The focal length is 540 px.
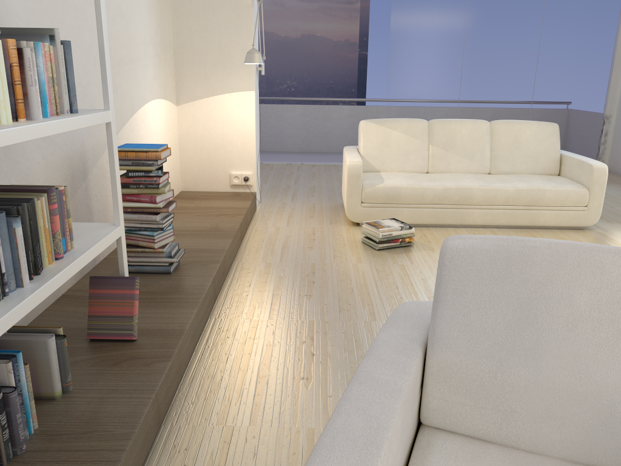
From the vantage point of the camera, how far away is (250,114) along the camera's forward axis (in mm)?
4881

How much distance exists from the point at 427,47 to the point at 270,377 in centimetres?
602

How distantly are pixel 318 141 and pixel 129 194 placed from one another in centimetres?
595

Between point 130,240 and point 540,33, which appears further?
point 540,33

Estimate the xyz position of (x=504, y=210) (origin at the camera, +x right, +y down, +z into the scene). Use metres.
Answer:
(1.64, -0.19, 4.53)

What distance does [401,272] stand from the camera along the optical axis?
3.54m

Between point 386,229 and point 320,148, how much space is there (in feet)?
16.1

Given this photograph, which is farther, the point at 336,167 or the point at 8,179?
the point at 336,167

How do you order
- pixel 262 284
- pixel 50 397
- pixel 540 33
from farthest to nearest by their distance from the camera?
1. pixel 540 33
2. pixel 262 284
3. pixel 50 397

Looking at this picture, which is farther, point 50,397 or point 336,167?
point 336,167

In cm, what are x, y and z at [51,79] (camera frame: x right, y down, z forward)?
(-84, -50, 174)

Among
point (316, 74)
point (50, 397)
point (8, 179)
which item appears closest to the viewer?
point (50, 397)

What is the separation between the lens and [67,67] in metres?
1.85

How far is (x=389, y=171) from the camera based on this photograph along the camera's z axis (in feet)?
16.4

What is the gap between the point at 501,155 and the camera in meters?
4.96

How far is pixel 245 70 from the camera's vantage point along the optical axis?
477 cm

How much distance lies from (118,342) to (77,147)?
1180 mm

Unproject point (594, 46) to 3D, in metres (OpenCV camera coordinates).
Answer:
(3.77, -2.48, 7.14)

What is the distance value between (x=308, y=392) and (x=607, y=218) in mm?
3992

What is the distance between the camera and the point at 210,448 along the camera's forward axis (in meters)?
1.85

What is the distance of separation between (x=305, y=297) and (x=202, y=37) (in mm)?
2759

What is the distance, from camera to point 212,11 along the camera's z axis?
15.2ft

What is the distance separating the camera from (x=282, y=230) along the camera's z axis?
444 cm
